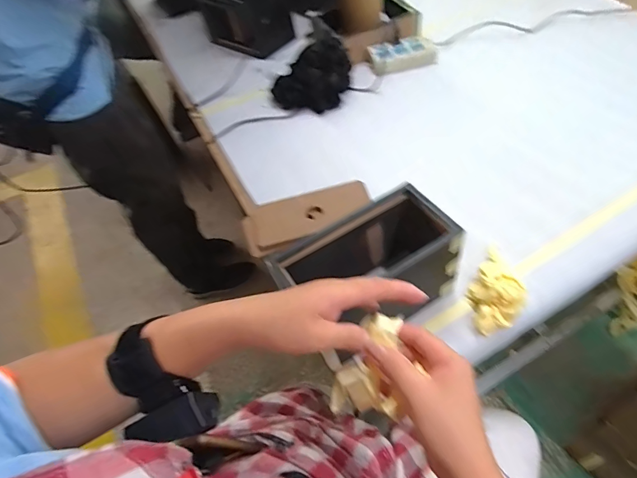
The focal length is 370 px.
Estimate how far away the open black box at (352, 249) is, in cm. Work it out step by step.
Edges: (266, 257), (455, 273)
True span ≈ 25.5 cm
Span in pixels = √((455 − 266)² + (273 − 257)²) = 190 px
Depth = focal length × true span ÷ span in pixels = 370 × 25.5 ÷ 190 = 49.7 cm
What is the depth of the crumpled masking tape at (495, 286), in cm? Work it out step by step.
Edges: (512, 269), (476, 331)
True span ≈ 10.1 cm
Span in pixels = √((512 − 476)² + (331 − 269)²) = 72 px
Depth = focal length × true span ÷ span in pixels = 370 × 10.1 ÷ 72 = 51.9 cm
